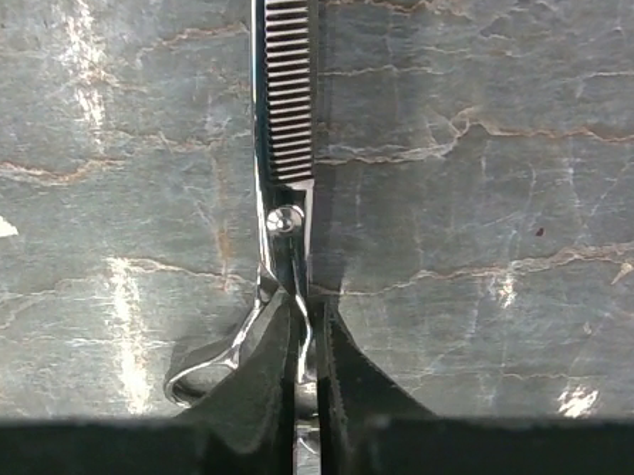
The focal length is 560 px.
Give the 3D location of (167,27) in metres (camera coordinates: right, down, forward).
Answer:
(-0.029, -0.040, 0.106)

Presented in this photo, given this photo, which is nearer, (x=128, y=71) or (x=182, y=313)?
(x=128, y=71)

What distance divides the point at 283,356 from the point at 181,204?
0.046 m

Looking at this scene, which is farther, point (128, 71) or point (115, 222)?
point (115, 222)

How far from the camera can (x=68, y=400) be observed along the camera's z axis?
0.561 ft

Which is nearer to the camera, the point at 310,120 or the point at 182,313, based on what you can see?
the point at 310,120

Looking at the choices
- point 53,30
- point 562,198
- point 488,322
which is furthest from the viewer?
point 488,322

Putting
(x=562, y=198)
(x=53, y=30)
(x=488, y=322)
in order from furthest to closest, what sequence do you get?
(x=488, y=322)
(x=562, y=198)
(x=53, y=30)

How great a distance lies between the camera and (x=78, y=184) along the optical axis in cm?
12.6

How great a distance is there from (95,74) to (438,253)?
0.089 m

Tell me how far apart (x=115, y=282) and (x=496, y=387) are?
117mm

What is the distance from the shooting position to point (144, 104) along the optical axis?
0.378 ft

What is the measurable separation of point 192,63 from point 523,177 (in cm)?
7.7

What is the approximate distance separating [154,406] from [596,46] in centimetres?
15.4

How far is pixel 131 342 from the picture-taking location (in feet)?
0.513

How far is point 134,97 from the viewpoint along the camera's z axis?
0.114 m

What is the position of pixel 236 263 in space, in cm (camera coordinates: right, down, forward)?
(-2.0, 0.7, 14.1)

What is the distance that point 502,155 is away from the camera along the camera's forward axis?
0.124 metres

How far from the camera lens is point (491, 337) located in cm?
15.9

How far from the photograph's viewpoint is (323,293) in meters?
0.147

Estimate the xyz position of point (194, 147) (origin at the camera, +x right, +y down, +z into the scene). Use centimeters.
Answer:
(-2.7, -2.0, 12.1)

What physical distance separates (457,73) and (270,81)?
0.124 ft

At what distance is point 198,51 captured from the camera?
10.9cm
